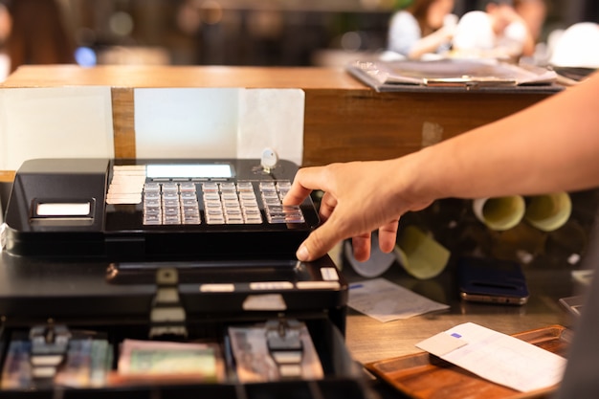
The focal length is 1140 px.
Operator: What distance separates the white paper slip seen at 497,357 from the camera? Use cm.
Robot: Estimated at 126.2 cm.
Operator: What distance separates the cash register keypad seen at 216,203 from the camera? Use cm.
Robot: Estimated at 128.0 cm.
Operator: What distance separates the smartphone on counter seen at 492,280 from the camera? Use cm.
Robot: Estimated at 146.2 cm.
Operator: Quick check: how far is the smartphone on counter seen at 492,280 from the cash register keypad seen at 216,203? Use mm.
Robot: Roughly 399 mm in a straight line.
